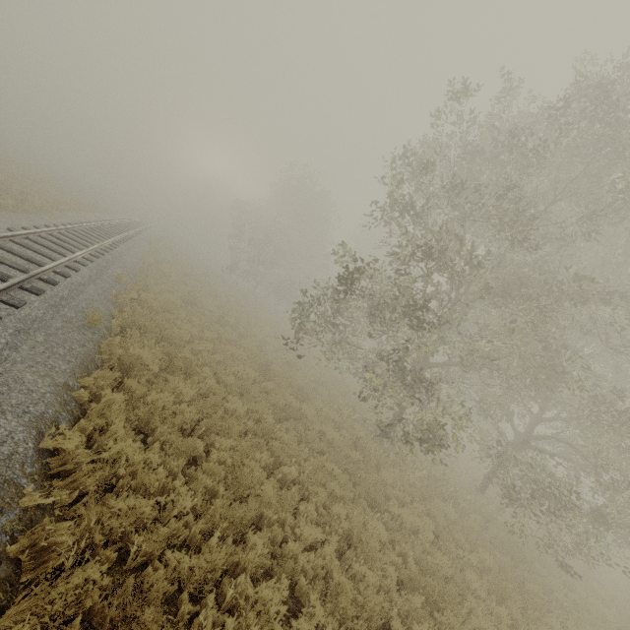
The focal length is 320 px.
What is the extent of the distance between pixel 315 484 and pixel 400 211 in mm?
8639

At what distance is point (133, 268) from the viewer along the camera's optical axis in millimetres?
17703

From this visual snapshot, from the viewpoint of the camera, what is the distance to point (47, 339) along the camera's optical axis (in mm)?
6711

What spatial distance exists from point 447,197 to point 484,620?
37.3 ft

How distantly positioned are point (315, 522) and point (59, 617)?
4889mm

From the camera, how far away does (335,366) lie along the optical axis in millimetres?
12438

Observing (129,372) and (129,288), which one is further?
(129,288)

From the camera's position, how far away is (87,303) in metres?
9.52

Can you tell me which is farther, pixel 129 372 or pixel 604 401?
pixel 604 401

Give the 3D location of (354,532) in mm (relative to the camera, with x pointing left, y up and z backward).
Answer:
(-841, -4578, -6645)

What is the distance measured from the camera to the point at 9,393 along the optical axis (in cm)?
485

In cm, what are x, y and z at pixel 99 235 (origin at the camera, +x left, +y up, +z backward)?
(1305, 481, -1911)

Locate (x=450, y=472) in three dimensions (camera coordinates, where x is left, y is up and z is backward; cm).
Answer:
(-671, -783, -1561)

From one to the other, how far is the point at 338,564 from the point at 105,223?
27776mm

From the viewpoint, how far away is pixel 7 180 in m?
18.5

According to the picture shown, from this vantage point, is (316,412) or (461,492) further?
(461,492)

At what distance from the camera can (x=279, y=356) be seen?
1866cm

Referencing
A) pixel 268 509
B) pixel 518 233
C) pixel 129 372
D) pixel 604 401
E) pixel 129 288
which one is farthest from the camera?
pixel 129 288

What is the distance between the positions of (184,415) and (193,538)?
308cm

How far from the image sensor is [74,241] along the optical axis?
48.1 ft

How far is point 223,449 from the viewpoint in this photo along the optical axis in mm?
7062

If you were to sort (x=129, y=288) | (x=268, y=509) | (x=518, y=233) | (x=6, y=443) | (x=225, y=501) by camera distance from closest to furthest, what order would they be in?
(x=6, y=443)
(x=225, y=501)
(x=268, y=509)
(x=518, y=233)
(x=129, y=288)
